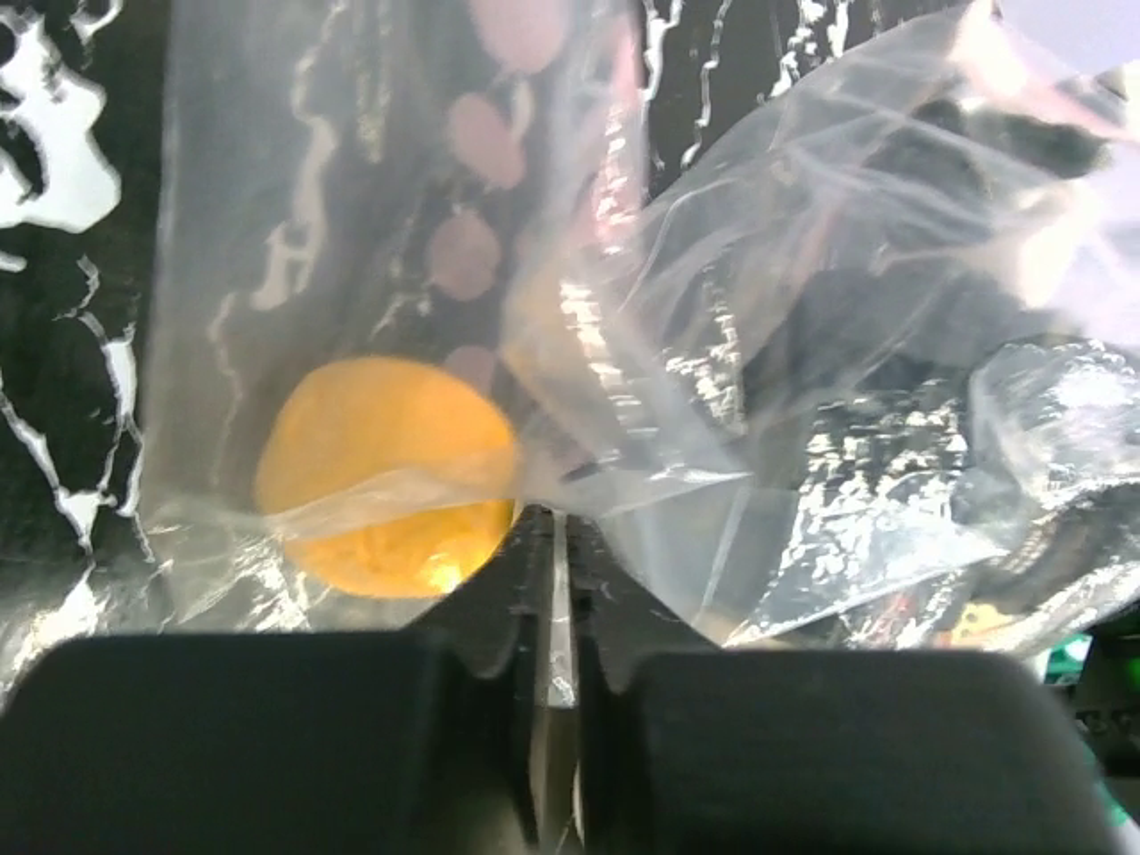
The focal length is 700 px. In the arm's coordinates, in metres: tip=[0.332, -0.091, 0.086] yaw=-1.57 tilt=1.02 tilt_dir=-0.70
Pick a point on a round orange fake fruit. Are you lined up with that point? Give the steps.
Round orange fake fruit: pixel (362, 419)
Where the gripper would land if lowered vertically: (481, 500)
Gap right in the picture ≈ -0.015 m
Gap up in the picture ≈ 0.018 m
Picture right, in the arm's axes = (cos(yaw), sin(yaw)) = (cos(-1.57), sin(-1.57)) = (0.001, -1.000)
Picture up, in the arm's axes = (-sin(yaw), cos(yaw)) = (1.000, 0.001)
Move = gap right · picture right + gap up · picture up = -0.015 · (0.001, -1.000) + 0.018 · (1.000, 0.001) = (0.018, 0.015) m
New position = tip + move = (0.332, -0.091) + (0.018, 0.015) = (0.350, -0.076) m
Distance to move = √(0.018² + 0.015²) = 0.023 m
Lined up (within 0.02 m)? 0.023 ≥ 0.02, so no
